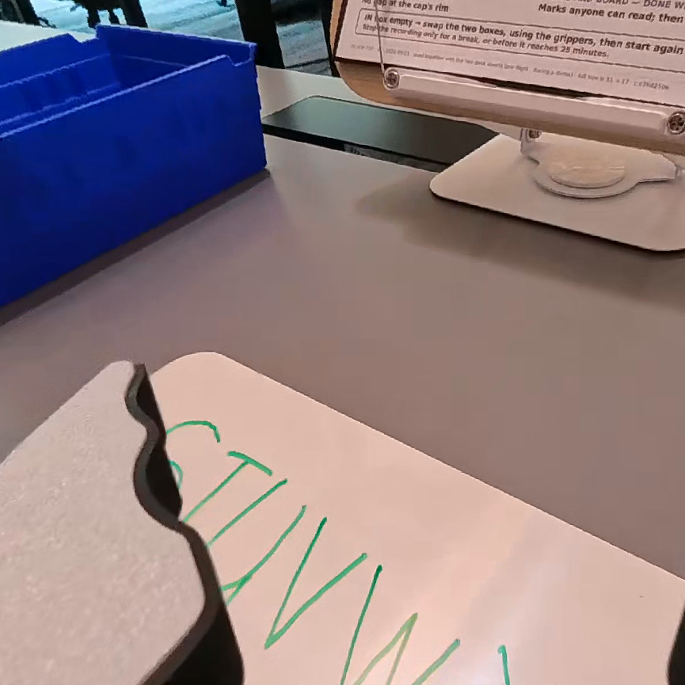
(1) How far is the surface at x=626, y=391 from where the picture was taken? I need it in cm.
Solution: 31.4 centimetres
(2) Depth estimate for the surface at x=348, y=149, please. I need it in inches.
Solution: 25.7 inches
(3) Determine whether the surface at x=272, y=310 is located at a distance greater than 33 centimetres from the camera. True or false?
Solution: true
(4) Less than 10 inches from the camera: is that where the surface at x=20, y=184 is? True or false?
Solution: false
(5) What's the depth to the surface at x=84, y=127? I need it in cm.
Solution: 47.9 centimetres
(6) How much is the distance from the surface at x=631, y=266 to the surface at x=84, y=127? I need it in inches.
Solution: 15.0 inches
